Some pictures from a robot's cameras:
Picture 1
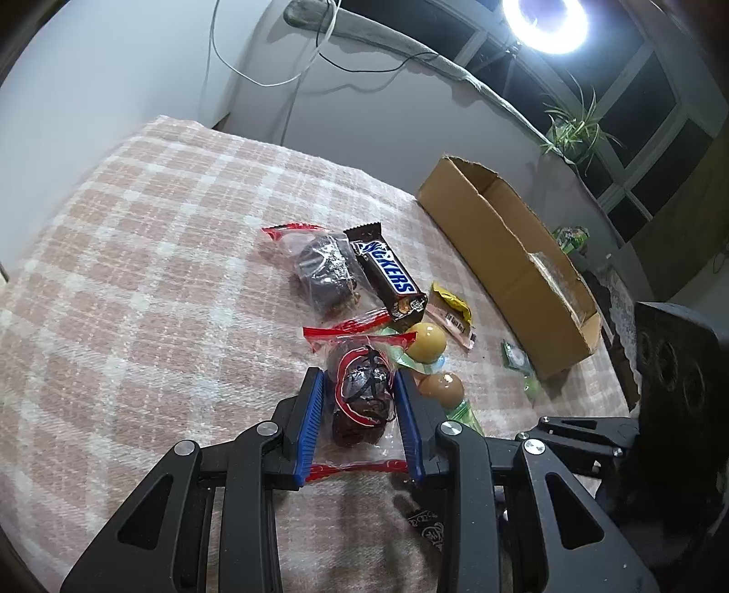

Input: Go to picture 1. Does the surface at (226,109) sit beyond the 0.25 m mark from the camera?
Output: Yes
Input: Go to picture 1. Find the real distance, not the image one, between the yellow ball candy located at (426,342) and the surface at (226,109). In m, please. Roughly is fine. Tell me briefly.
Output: Somewhere around 0.64 m.
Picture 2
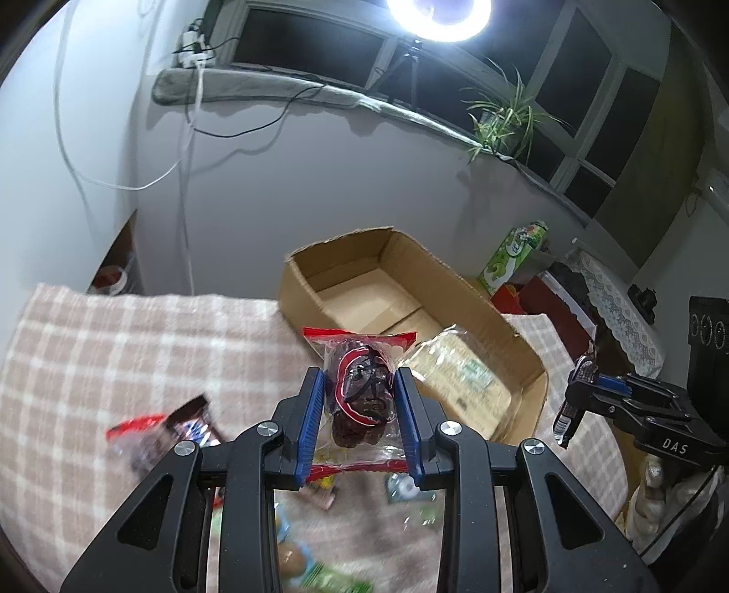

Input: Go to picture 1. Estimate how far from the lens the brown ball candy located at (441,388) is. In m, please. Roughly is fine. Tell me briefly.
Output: It's 0.15 m away.
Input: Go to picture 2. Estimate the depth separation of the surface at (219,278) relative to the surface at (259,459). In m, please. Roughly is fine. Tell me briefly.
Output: 0.64 m behind.
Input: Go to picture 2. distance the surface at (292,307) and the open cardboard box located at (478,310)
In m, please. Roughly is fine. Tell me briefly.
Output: Around 0.20 m, point to point.
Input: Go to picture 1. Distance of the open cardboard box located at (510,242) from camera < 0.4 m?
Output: Yes
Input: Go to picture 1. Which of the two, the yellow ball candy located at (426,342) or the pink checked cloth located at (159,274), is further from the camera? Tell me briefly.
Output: The yellow ball candy is further.
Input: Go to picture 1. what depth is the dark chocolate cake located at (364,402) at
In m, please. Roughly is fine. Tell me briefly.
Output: 0.10 m.
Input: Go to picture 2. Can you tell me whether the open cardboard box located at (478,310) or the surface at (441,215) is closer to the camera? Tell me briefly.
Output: The open cardboard box located at (478,310) is nearer.
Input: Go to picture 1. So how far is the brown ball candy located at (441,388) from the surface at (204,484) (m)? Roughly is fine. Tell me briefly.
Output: About 0.13 m apart.
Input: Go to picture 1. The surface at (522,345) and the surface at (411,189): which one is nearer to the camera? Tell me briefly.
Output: Should be the surface at (522,345).
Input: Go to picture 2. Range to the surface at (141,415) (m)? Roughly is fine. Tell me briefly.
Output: 0.15 m from the camera.
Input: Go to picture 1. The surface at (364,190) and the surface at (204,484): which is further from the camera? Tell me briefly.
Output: the surface at (364,190)
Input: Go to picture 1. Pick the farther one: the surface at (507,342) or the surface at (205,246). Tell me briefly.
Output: It would be the surface at (507,342).
